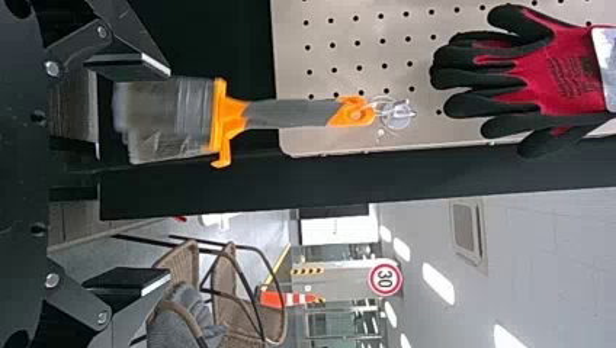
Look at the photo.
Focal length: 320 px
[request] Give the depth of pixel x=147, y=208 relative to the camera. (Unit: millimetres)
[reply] 405
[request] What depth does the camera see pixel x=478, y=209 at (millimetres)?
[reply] 2446
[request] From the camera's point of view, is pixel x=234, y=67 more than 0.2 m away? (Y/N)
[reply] Y
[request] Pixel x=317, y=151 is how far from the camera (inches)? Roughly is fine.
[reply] 14
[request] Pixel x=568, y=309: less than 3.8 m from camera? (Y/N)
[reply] Y
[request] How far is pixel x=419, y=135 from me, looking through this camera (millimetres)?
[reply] 362
